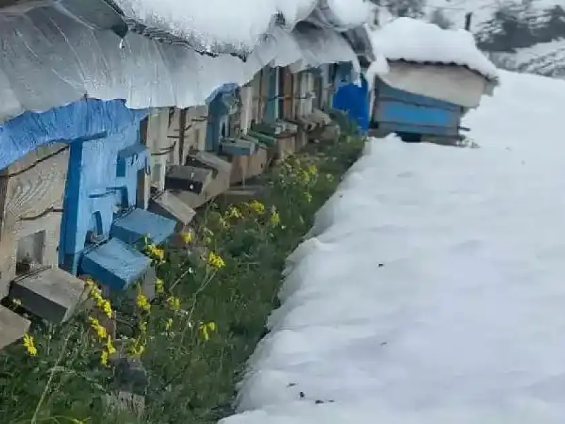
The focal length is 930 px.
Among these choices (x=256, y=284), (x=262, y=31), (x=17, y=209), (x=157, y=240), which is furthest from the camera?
(x=256, y=284)

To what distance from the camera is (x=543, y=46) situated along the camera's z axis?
35141 mm

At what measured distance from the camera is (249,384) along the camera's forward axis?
13.6 feet

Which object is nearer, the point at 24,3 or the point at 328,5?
the point at 24,3

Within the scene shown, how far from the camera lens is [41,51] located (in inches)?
91.7

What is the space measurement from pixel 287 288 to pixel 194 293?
1003 millimetres

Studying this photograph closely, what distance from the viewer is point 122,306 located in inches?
162

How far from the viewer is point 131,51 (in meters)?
2.87

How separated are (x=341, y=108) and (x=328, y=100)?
87cm

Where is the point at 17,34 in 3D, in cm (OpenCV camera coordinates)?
(-64, -43, 225)

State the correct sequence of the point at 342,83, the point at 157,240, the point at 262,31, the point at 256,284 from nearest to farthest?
the point at 262,31
the point at 157,240
the point at 256,284
the point at 342,83

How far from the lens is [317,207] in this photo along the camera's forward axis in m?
7.65

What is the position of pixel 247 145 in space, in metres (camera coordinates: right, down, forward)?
(-0.24, -0.47, 6.54)

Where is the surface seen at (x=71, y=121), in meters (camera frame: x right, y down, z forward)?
(-0.68, -0.29, 2.99)

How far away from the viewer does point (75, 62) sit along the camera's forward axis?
2.48 metres

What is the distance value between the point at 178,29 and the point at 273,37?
102 inches

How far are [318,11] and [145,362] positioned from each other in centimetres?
315

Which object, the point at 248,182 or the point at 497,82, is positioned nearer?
the point at 248,182

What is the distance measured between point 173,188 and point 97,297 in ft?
6.50

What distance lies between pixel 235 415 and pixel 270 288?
1715mm

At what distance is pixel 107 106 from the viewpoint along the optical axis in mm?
3370

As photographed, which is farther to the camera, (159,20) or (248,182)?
(248,182)

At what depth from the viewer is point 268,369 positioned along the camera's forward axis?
4305 millimetres
